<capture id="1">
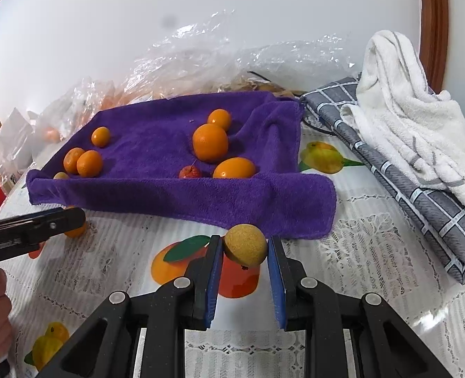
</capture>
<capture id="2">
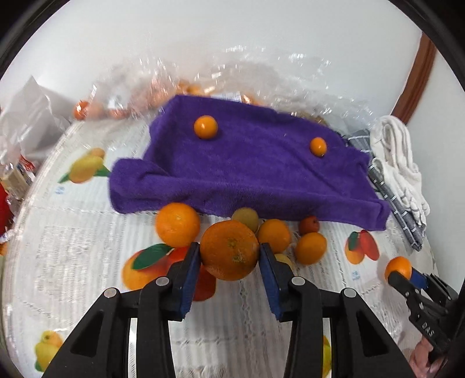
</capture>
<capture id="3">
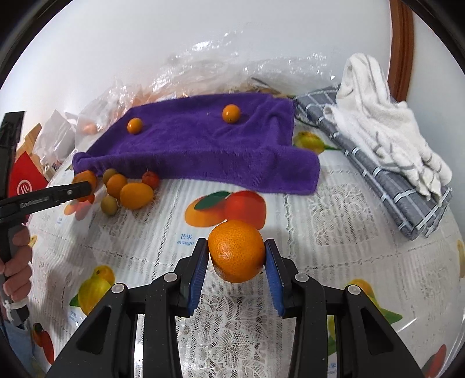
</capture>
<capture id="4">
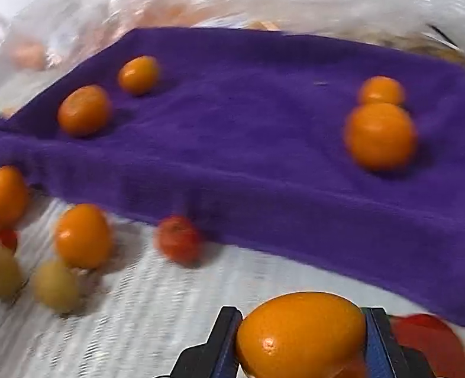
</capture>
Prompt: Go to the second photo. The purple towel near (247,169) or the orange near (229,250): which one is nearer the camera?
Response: orange

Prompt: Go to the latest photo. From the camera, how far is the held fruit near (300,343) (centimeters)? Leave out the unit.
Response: 9.3

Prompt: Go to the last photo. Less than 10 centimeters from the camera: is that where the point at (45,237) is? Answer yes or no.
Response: no

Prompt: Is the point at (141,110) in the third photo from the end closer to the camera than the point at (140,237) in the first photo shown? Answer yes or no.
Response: no

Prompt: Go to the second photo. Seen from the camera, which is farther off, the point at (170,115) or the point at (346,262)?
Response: point at (170,115)

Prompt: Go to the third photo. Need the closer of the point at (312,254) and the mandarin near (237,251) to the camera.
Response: mandarin near (237,251)

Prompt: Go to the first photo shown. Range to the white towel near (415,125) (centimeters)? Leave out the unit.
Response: 15.2

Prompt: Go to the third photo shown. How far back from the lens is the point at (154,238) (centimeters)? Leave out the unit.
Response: 16.6

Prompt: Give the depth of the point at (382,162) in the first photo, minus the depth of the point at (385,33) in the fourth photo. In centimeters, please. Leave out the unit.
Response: -11.2

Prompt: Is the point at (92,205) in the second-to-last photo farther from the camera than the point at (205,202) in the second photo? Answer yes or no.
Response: yes

